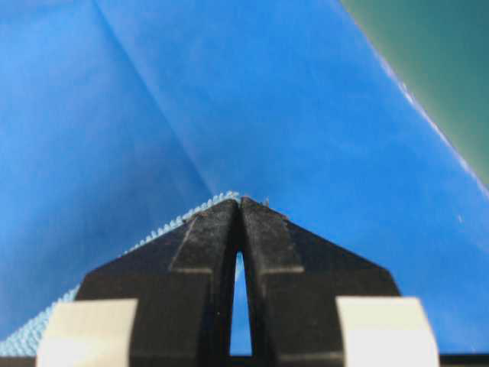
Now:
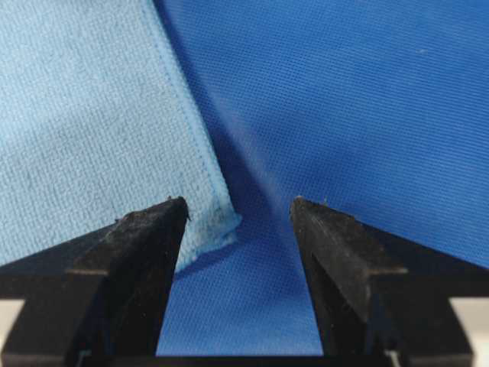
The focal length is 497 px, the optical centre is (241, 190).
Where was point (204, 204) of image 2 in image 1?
hidden
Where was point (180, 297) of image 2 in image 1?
hidden
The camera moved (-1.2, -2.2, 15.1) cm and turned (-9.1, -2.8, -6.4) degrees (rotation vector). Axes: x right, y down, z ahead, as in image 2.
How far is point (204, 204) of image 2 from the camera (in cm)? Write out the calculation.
In image 1: hidden, so can't triangulate
Depth by eye: about 18.1 cm
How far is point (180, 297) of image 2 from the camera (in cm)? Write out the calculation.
In image 1: hidden, so can't triangulate
Depth by eye: about 17.9 cm
